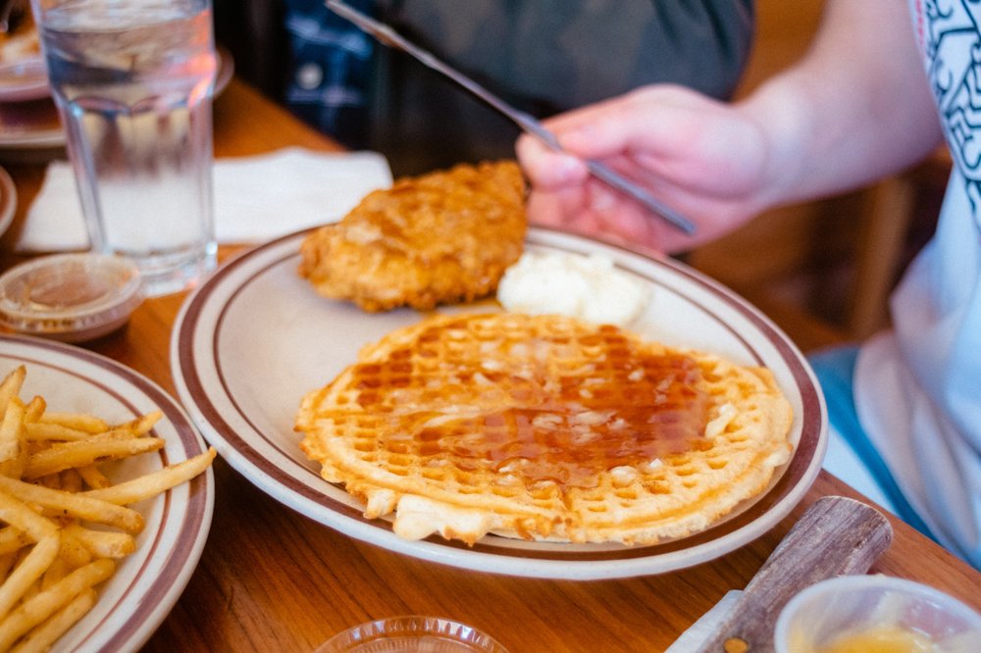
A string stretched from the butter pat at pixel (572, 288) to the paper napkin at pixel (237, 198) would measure 20.6 centimetres.
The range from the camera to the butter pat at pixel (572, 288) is 57.8 centimetres.
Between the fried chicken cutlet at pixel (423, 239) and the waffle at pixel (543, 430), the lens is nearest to the waffle.
